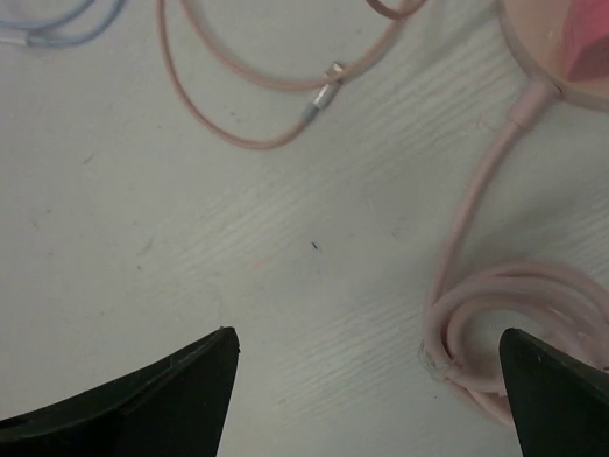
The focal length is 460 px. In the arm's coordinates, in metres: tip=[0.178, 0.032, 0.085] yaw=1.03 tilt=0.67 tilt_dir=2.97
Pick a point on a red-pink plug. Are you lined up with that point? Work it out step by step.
Red-pink plug: at (608, 30)
Spot straight below the gripper: (413, 285)
Error right in the picture ≈ 0.067 m
Error up in the picture ≈ 0.098 m
Picture right, in the arm's axes = (cos(yaw), sin(yaw)) = (cos(1.03), sin(1.03)) = (0.515, 0.857)
Picture up, in the arm's axes = (-sin(yaw), cos(yaw)) = (-0.857, 0.515)
Move = error right · picture right + error up · picture up = 0.067 · (0.515, 0.857) + 0.098 · (-0.857, 0.515) = (-0.049, 0.108) m
Goal = tip + move = (0.178, 0.032) + (-0.049, 0.108) = (0.129, 0.140) m
Length of the move = √((-0.049)² + 0.108²) = 0.119 m
Lined up (within 0.02 m)? 0.119 ≥ 0.02, so no
